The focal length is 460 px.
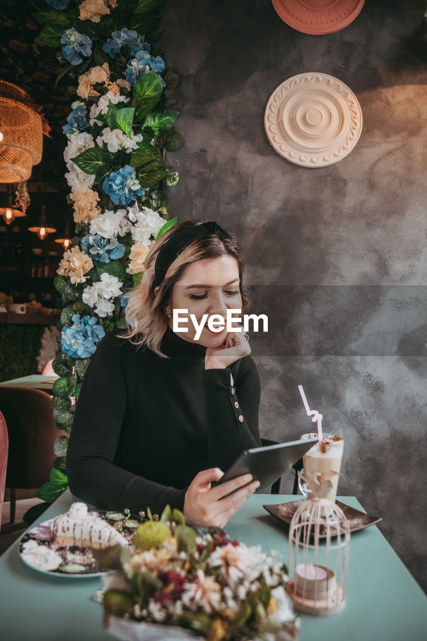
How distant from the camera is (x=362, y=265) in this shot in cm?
207

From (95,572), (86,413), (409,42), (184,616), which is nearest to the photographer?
(184,616)

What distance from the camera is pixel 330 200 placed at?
2.08m

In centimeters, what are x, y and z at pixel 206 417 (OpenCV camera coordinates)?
(-2, 30, 143)

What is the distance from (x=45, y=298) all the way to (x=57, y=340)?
3.56 ft

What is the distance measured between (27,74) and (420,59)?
3.58m

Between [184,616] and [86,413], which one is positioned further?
[86,413]

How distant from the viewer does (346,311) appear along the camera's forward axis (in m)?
2.07

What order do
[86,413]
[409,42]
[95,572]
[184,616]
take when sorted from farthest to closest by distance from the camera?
[409,42], [86,413], [95,572], [184,616]

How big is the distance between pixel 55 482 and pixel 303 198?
169cm

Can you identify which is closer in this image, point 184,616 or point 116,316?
point 184,616

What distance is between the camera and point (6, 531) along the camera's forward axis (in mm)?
2918

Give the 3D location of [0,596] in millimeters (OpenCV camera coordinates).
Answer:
(-368, 478, 804)

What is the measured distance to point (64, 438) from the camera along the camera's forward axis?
83.1 inches

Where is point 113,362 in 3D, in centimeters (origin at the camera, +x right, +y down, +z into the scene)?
(-31, 13, 145)

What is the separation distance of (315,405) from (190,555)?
1.52 metres

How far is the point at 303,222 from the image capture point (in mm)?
2100

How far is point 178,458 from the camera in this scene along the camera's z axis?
146cm

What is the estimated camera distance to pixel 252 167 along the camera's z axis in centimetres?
212

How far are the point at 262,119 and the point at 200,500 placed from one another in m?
1.73

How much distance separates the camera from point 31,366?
6.67 meters

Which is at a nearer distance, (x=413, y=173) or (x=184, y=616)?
(x=184, y=616)

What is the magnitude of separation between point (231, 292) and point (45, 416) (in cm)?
173
